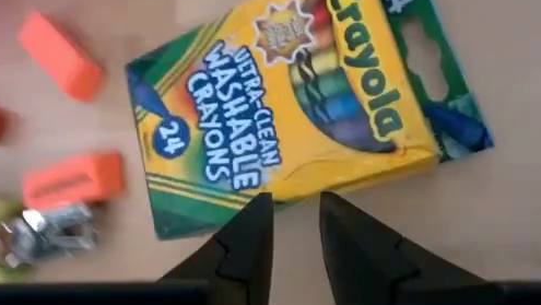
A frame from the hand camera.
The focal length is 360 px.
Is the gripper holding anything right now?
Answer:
No, its black fingers are apart with nothing gripped between them.
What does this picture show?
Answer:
It shows a yellow and green box of Crayola crayons on a pale surface, with black gripper fingers in front of it and a few orange-red objects off to the left.
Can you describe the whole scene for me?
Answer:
A box of Ultra-Clean Washable Crayons lies tilted on a light tan surface, with two black gripper fingers reaching in from the bottom. On the left are blurry orange-red block-shaped pieces and a shiny silvery object with some green near it.
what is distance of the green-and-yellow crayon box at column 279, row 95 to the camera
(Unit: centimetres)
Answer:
11.4
